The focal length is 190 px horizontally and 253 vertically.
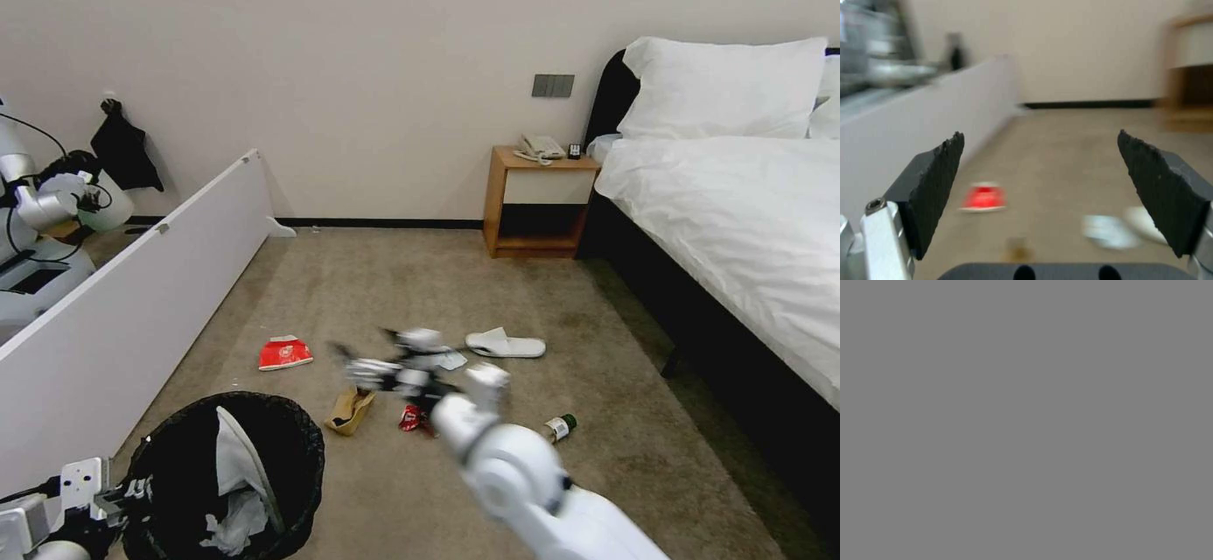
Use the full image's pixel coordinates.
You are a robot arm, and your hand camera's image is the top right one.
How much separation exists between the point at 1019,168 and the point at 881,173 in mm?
642

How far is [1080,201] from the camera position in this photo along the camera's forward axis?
798 millimetres

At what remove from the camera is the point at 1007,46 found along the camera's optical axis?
1.69 meters

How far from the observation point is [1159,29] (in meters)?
1.21

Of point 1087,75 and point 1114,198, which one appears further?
point 1087,75

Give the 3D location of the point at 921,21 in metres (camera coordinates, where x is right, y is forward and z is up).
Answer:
(-1.138, 2.032, 0.964)

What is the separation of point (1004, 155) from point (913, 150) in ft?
1.67

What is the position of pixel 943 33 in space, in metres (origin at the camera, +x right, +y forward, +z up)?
(-0.858, 1.951, 0.827)

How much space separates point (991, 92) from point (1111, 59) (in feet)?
2.98

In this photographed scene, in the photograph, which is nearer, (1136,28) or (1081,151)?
(1081,151)

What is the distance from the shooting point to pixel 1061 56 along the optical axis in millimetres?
1519

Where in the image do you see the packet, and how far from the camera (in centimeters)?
(984, 197), 87.9 centimeters

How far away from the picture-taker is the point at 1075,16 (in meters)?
1.39

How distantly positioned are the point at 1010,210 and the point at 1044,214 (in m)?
0.15

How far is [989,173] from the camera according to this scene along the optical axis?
1089mm

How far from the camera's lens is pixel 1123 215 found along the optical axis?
71.0 cm

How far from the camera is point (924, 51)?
2.16 meters
